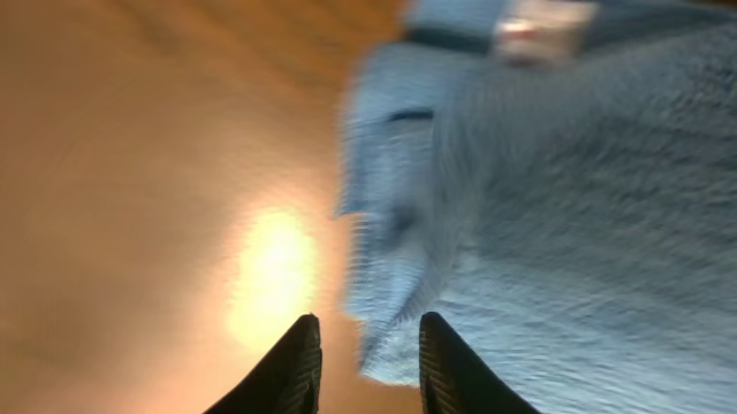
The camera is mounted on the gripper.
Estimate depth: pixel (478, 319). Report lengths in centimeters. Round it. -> Maybe 15 centimeters.
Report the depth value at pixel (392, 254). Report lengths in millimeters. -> It's about 147 millimeters away.
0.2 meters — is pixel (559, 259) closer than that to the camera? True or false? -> True
